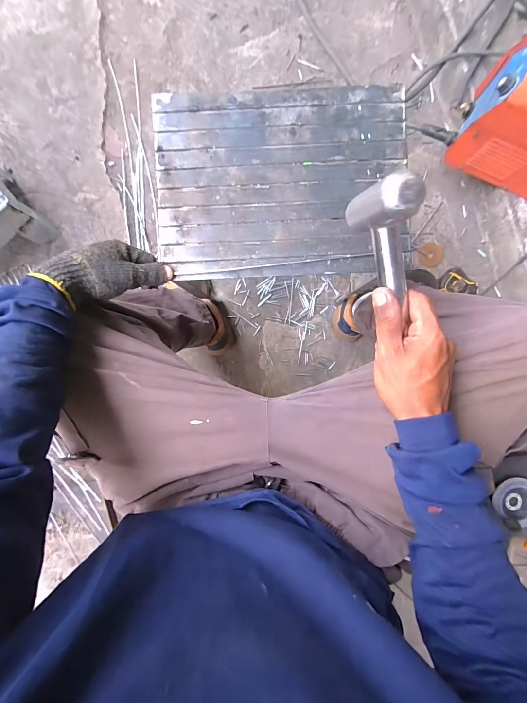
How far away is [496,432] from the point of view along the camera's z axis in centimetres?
34.6

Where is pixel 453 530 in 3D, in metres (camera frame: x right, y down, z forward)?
(0.163, 0.153, 0.262)

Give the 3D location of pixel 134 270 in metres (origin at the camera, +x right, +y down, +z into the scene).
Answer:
(-0.162, -0.102, 0.384)

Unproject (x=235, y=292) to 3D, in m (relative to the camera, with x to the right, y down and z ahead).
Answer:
(-0.076, -0.157, 0.817)

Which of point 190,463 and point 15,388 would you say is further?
point 190,463

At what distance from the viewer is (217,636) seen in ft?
0.67

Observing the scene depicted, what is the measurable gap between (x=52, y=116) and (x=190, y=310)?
71.1 centimetres

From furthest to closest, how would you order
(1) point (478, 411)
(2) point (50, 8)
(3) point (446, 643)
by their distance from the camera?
(2) point (50, 8) > (1) point (478, 411) > (3) point (446, 643)

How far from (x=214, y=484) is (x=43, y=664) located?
0.23 m

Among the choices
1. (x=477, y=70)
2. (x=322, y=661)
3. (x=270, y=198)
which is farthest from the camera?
(x=477, y=70)

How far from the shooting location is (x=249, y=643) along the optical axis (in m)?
0.20

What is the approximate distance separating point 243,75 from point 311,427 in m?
0.92

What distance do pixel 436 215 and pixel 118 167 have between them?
2.811ft

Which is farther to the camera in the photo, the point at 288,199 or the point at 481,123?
the point at 481,123

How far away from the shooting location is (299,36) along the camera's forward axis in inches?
31.11

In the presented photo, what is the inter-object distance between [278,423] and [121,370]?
0.662ft

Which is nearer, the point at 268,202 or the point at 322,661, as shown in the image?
the point at 322,661

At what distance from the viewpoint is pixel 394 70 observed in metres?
0.80

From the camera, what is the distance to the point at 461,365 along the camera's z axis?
34.4cm

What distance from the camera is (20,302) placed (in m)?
0.30

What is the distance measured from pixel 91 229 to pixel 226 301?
0.41 meters

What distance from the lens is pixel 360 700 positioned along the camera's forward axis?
0.597ft

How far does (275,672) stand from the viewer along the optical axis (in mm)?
187
